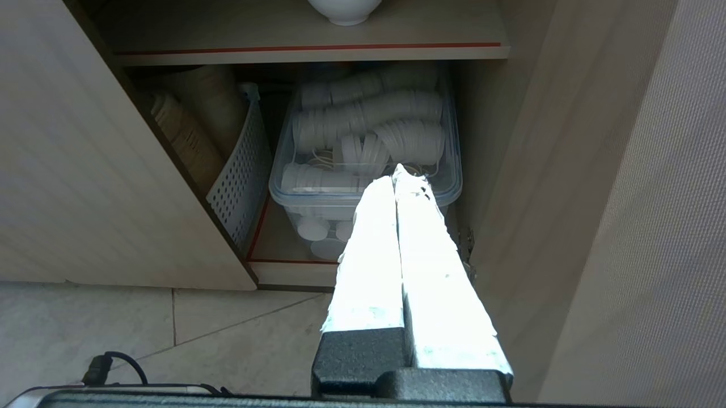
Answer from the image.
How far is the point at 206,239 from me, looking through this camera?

22.8 inches, roughly.

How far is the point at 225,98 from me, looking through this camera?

27.1 inches, roughly.

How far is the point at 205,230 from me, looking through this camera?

21.9 inches, roughly.

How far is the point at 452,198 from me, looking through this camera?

21.2 inches, roughly.

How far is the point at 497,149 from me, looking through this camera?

18.1 inches, roughly.

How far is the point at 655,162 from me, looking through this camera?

7.8 inches, roughly.

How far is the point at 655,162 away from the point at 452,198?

approx 13.4 inches

